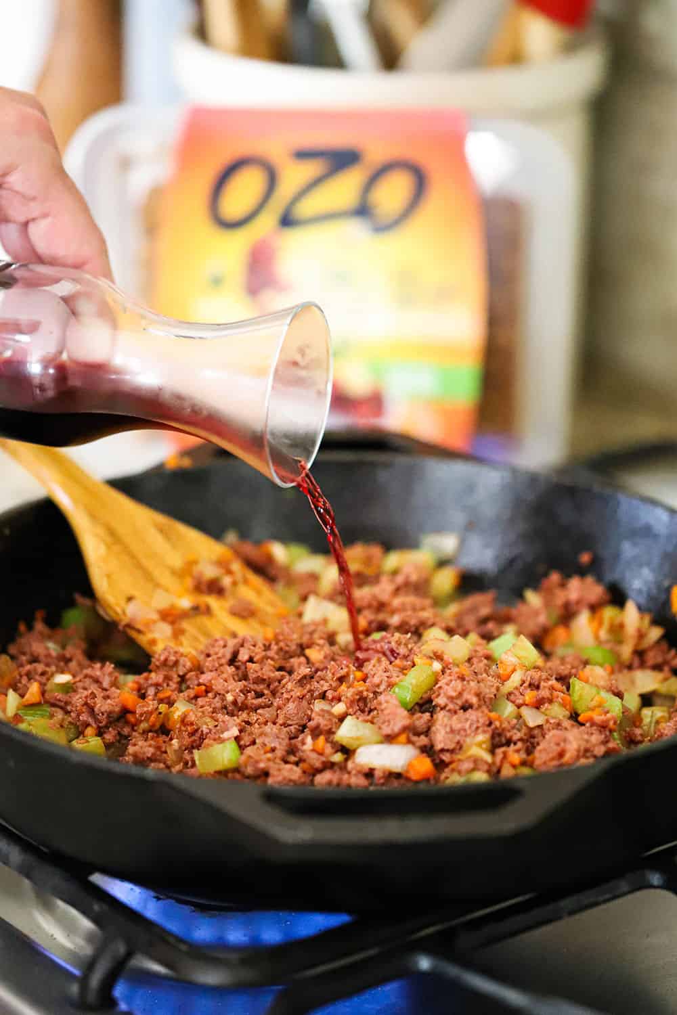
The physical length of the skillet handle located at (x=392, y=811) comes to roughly 4.0 in.
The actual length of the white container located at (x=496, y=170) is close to 9.8 in.
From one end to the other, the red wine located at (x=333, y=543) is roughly 2.5 in.
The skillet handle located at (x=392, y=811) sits 17.5 in from the camera.
